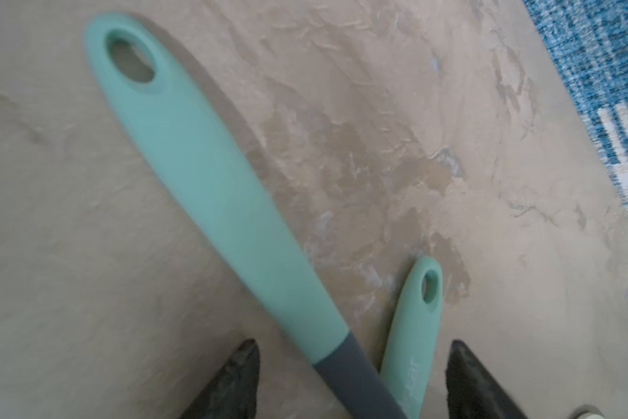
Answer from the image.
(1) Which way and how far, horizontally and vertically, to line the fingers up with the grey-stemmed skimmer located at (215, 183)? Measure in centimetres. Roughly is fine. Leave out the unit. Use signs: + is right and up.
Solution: -4, +5
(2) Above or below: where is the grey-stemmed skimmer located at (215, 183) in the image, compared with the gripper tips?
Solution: above
